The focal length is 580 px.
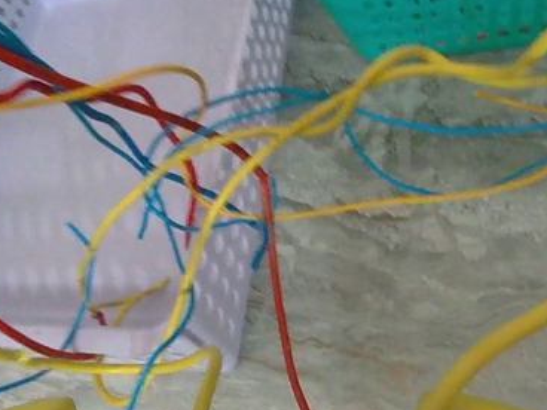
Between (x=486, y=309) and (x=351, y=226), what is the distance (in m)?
0.077

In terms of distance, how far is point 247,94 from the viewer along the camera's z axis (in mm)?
308

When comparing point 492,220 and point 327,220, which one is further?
point 327,220

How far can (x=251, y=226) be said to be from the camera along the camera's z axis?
0.310 meters

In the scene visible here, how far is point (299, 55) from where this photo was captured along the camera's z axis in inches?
14.91

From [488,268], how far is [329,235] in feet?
0.257

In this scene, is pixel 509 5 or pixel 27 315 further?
pixel 27 315

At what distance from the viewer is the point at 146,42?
0.431 metres

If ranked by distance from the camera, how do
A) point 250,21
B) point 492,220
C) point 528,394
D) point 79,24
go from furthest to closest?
point 79,24
point 250,21
point 492,220
point 528,394

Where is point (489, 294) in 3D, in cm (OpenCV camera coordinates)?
(9.7, 4.1, 26.7)

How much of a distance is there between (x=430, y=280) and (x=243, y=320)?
0.092 metres

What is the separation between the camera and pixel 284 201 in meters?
0.324

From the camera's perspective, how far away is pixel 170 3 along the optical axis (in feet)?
1.463

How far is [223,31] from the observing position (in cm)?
40.9

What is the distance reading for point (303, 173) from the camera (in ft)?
1.085

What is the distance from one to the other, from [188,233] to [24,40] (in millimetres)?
271

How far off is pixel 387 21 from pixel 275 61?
0.235 ft

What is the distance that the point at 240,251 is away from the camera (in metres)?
0.293

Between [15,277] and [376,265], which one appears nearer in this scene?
[376,265]

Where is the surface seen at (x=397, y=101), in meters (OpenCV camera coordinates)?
(0.071, -0.059, 0.336)

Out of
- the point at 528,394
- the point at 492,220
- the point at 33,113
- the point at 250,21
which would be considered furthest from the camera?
the point at 33,113

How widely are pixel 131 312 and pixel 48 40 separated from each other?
0.273 metres

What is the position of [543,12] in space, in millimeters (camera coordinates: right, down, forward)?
(132, -95, 291)
